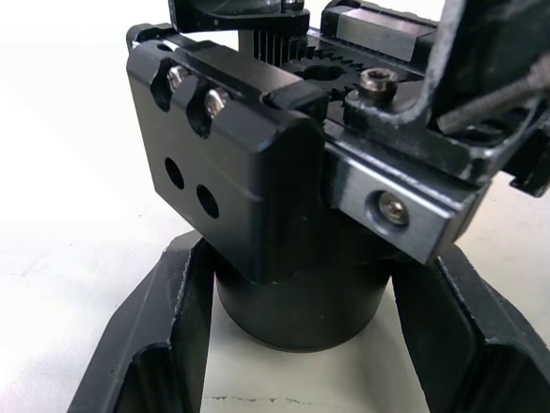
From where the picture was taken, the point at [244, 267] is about 0.058 meters away.
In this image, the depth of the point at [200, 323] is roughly 0.072 meters.
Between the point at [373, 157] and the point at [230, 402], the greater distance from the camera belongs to the point at [230, 402].
